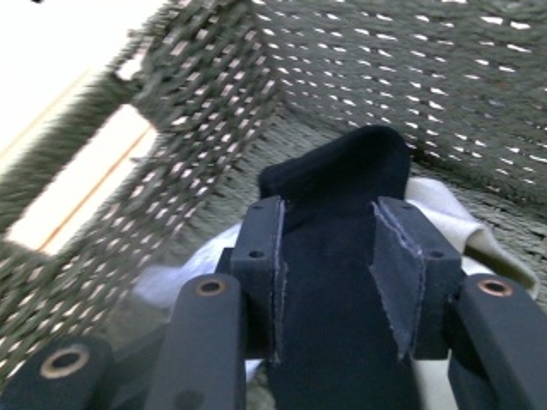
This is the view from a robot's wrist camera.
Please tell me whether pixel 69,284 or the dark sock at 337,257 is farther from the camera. pixel 69,284
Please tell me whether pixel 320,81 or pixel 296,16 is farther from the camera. pixel 320,81
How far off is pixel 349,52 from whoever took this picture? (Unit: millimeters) 187
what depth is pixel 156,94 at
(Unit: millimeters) 187
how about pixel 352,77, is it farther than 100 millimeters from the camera Yes
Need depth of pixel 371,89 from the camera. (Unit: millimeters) 203
